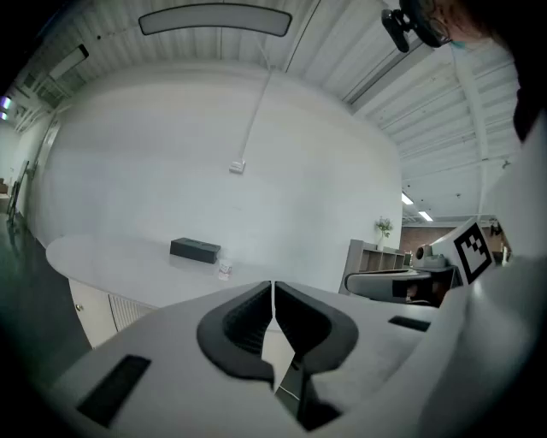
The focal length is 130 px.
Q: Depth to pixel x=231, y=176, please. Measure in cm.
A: Roughly 77.5 cm from the viewpoint.
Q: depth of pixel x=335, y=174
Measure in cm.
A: Estimated at 98.0 cm.
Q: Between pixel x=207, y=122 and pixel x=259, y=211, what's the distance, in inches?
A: Best guess: 29.5 in.
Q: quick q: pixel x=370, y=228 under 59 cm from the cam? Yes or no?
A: no
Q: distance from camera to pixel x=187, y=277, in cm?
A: Close to 40.2 cm.
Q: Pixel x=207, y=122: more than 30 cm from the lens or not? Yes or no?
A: yes
